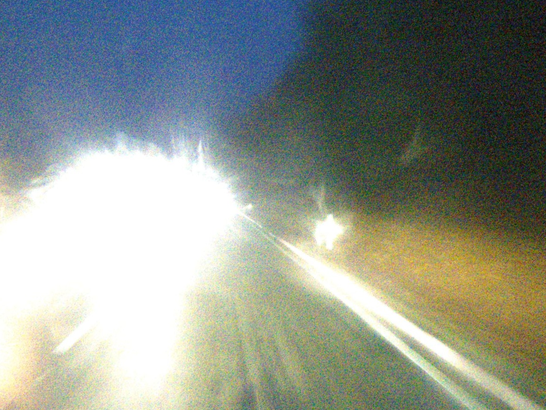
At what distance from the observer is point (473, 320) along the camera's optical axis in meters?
9.26

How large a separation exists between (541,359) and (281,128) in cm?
6218

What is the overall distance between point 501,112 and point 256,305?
10.7m

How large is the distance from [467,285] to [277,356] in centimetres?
435

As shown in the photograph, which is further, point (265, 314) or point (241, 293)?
point (241, 293)

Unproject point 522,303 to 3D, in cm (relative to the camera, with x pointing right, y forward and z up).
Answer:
(293, 906, -111)

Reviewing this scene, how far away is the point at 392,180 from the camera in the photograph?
29.4m

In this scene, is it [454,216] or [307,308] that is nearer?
[307,308]

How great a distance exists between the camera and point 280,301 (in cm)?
1144

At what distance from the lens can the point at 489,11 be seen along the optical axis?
16.5m

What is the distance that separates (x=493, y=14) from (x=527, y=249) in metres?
8.30

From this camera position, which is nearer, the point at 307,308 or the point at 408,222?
the point at 307,308

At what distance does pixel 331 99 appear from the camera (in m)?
39.8

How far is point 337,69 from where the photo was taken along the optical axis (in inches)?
1281

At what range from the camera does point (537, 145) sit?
51.4 feet

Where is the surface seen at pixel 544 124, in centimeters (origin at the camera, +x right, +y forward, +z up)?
(557, 1580, 158)

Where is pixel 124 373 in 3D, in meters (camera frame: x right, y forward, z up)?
(-1.31, 6.61, -1.41)

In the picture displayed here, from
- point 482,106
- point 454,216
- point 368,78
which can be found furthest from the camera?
point 368,78

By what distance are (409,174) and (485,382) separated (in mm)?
21786

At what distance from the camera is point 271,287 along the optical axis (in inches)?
519

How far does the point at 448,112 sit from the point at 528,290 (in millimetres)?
14335

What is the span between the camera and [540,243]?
1028cm

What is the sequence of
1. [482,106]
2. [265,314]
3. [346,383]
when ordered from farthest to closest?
[482,106] → [265,314] → [346,383]
